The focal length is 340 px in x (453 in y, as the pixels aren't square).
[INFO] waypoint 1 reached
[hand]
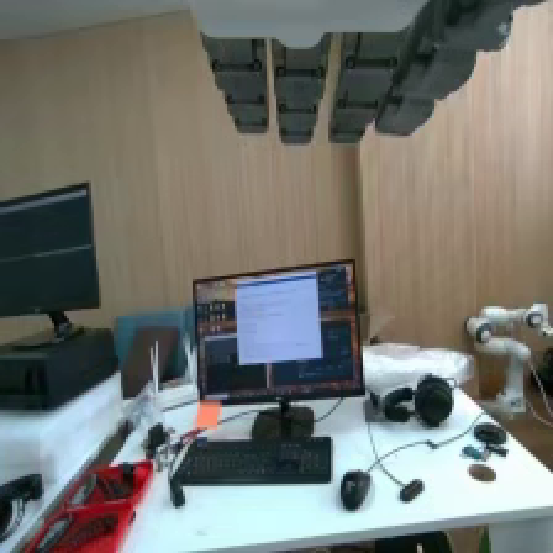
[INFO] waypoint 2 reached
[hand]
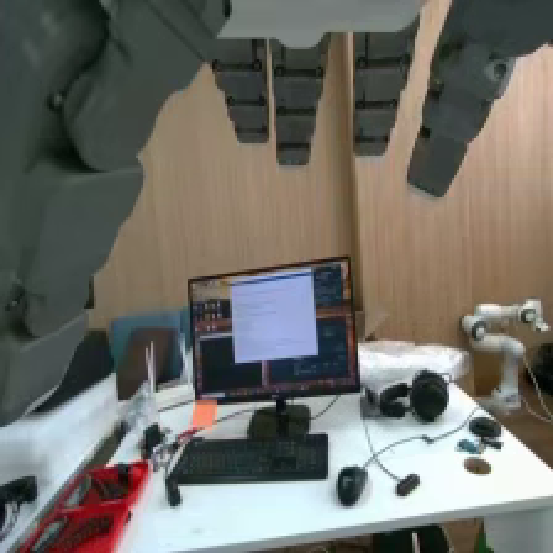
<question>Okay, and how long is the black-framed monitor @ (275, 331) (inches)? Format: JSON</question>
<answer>{"estimate_in": 20.9}</answer>
